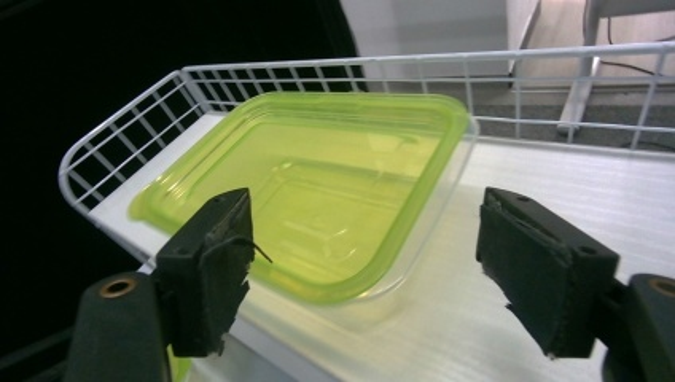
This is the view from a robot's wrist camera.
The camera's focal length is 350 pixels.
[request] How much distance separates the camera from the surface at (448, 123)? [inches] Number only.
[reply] 5.8
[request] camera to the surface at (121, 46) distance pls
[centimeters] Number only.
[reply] 107.6
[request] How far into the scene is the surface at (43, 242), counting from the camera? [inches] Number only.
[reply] 40.6
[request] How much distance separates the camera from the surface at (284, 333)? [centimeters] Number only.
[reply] 15.6
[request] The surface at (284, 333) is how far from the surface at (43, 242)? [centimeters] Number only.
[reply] 122.7
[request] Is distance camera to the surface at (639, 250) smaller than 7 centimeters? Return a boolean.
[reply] False
